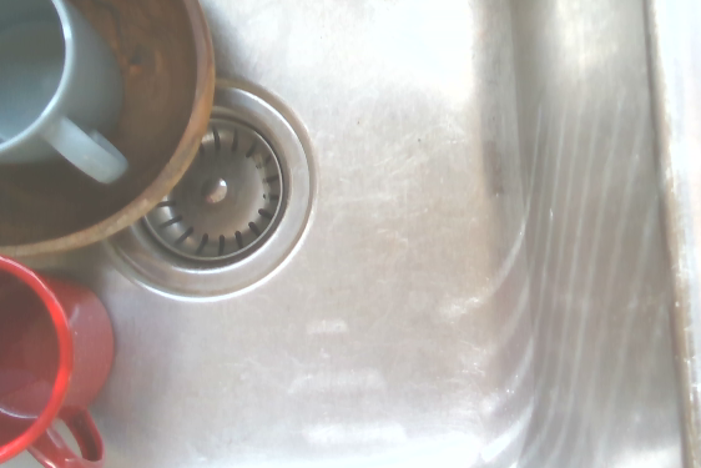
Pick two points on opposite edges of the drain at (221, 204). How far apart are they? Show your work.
Actual size ~ 7.4 cm
Opposite edges: (186, 257), (265, 141)
Size in the image = sqrt((265 - 186)**2 + (257 - 141)**2) = 140 px
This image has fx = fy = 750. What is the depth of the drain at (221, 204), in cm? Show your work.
Depth = focal length * actual size / size in the image = 750 * 7.4 / 140 = 39.6 cm
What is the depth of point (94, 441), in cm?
37.5
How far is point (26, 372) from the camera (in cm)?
38.6
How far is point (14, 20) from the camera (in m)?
0.384
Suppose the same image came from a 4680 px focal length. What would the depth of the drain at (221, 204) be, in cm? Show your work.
Depth = focal length * actual size / size in the image = 4680 * 7.4 / 140 = 247.4 cm
